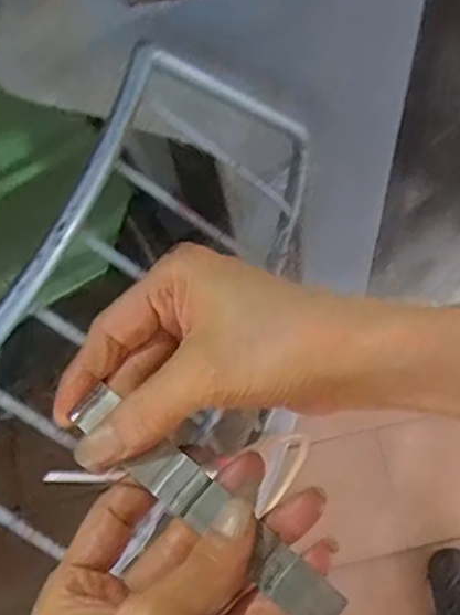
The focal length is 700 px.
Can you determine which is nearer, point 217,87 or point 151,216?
point 217,87

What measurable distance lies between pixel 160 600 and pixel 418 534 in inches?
49.71

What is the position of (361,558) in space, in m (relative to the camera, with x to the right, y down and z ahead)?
(0.264, 0.504, 1.383)

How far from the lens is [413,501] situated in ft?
4.587

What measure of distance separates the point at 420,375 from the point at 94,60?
50.6cm

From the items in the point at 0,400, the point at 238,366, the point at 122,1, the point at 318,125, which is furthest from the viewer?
the point at 318,125

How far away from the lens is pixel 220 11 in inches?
28.05

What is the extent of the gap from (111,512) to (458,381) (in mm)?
156

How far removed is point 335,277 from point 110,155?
0.746 m

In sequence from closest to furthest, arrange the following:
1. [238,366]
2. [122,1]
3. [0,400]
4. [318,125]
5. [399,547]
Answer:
[238,366] → [0,400] → [122,1] → [318,125] → [399,547]

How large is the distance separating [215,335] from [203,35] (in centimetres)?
52.7

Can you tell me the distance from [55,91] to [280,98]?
0.254 meters

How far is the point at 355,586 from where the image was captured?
4.504 feet

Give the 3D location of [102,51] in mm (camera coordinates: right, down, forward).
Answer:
(-119, -240, 661)

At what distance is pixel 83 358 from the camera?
30.3cm

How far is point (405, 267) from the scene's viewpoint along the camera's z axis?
125.0cm

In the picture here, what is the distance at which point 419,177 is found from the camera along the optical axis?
38.95 inches

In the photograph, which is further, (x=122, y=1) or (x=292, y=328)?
(x=122, y=1)

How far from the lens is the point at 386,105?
812mm

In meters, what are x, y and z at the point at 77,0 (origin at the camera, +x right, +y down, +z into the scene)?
(-0.132, -0.268, 0.617)

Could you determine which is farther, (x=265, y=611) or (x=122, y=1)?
(x=122, y=1)

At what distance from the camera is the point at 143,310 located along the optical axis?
0.300m

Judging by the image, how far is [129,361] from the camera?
31.0 cm
